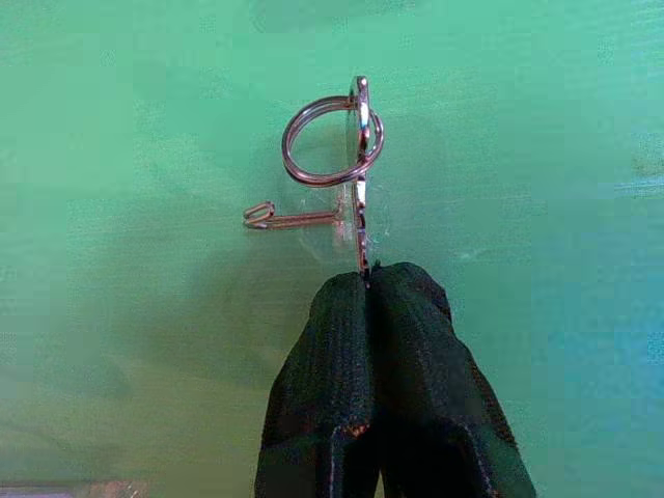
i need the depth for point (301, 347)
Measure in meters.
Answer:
0.073
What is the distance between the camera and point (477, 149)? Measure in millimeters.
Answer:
110
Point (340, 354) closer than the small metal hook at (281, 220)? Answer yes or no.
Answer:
yes
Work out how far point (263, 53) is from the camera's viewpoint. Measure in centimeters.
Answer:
13.2
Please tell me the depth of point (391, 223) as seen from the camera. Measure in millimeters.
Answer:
111
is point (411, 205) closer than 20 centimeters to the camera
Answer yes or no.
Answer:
yes
